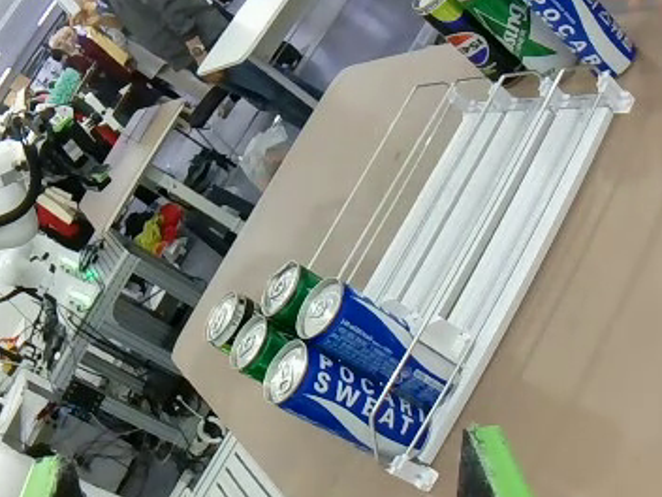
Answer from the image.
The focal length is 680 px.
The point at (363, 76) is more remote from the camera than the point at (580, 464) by 67cm.
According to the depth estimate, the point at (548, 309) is 52cm from the camera.
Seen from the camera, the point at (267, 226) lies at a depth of 107cm.
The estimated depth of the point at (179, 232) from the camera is 372cm.
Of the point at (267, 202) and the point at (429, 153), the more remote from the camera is the point at (267, 202).
